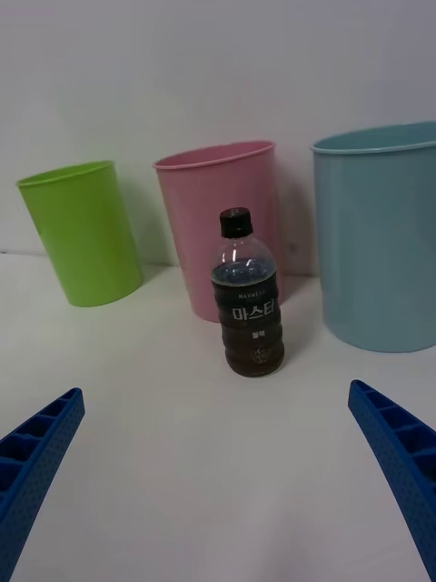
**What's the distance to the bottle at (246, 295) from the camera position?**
approx. 348 mm

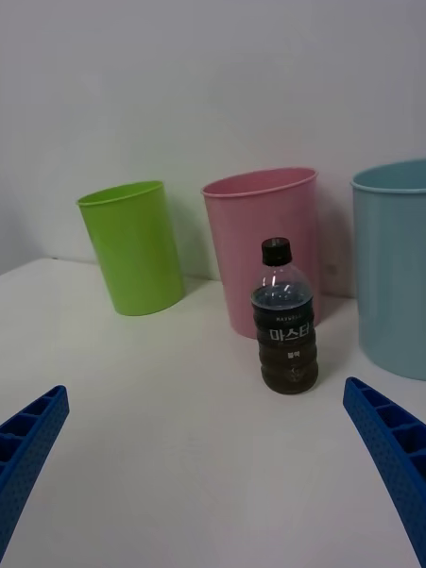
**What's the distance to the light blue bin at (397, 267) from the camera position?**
approx. 386 mm

